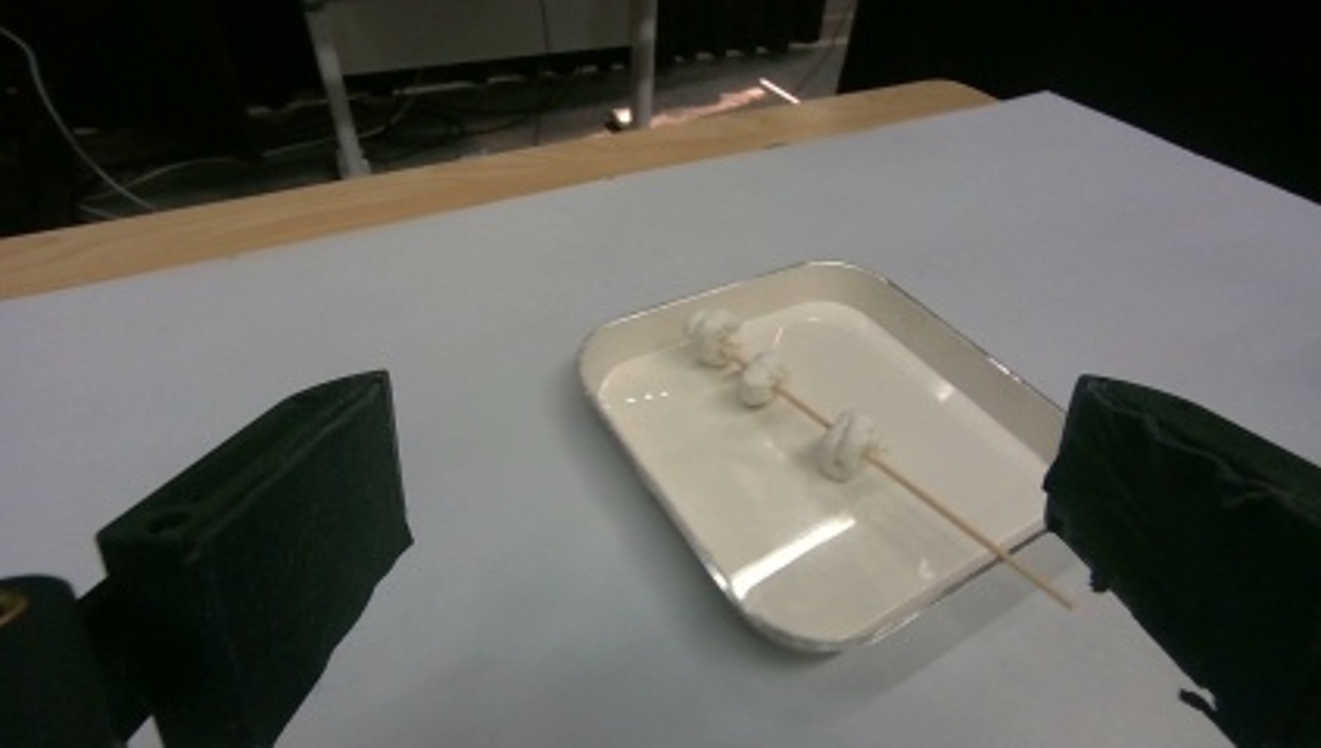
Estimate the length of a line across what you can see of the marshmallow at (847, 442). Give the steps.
Physical size ≈ 2.6 cm
Opposite edges: (826, 474), (867, 416)
Size in pixels = sqrt((867 - 826)^2 + (474 - 416)^2) = 71 px
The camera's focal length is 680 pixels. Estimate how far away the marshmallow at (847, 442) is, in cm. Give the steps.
Distance = focal length * physical size / size in pixels = 680 * 2.6 / 71 = 24.9 cm
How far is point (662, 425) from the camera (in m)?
0.25
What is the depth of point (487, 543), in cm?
21.3
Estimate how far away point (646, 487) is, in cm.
23.1
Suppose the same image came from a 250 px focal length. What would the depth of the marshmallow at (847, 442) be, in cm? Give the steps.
Distance = focal length * physical size / size in pixels = 250 * 2.6 / 71 = 9.2 cm
